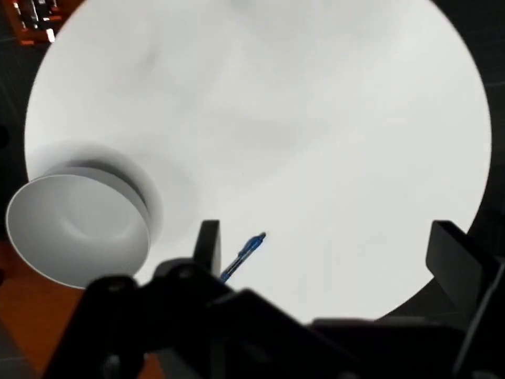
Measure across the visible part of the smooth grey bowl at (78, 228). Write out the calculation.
Real span ~ 17.3 cm
Edge pixels: (12, 244), (146, 209)
Apparent span = sqrt((146 - 12)**2 + (244 - 209)**2) = 138 px
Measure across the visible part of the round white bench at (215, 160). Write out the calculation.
Real span ~ 60.2 cm
Edge pixels: (26, 160), (490, 160)
Apparent span = 490 - 26 = 464 px
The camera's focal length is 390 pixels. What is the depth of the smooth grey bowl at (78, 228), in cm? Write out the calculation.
Depth = focal length * real span / apparent span = 390 * 17.3 / 138 = 48.9 cm
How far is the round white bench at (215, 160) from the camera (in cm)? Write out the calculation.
Depth = focal length * real span / apparent span = 390 * 60.2 / 464 = 50.6 cm
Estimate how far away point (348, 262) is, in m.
0.58
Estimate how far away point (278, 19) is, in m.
0.42
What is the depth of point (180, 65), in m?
0.44
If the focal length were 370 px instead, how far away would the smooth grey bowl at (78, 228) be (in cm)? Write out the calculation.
Depth = focal length * real span / apparent span = 370 * 17.3 / 138 = 46.4 cm
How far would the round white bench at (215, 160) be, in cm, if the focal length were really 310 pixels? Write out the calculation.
Depth = focal length * real span / apparent span = 310 * 60.2 / 464 = 40.2 cm
